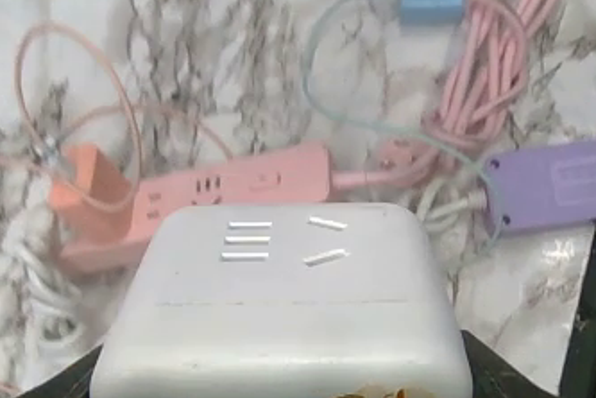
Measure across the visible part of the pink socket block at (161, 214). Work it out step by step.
True span ≈ 17.1 cm
Edges: (62, 248), (328, 159)
Span in the image = sqrt((328 - 62)^2 + (248 - 159)^2) = 280 px
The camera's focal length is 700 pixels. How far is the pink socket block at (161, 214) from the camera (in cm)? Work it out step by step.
Distance from the camera = focal length * true span / span in the image = 700 * 17.1 / 280 = 42.8 cm
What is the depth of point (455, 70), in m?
0.48
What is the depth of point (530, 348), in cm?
44.8
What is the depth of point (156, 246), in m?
0.13
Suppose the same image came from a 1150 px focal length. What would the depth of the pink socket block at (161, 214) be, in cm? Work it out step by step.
Distance from the camera = focal length * true span / span in the image = 1150 * 17.1 / 280 = 70.2 cm
